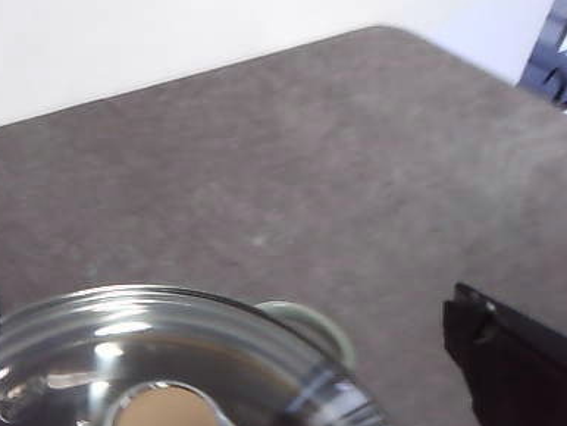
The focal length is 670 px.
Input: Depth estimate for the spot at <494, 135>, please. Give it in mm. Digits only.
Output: 848
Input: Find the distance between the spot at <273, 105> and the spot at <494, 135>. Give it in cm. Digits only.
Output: 27.5
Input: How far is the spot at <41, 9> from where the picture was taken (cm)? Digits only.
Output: 63.4
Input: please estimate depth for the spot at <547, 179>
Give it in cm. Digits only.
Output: 79.0
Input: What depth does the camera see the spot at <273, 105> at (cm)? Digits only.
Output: 81.3
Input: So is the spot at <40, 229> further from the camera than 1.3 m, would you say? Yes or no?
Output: No.
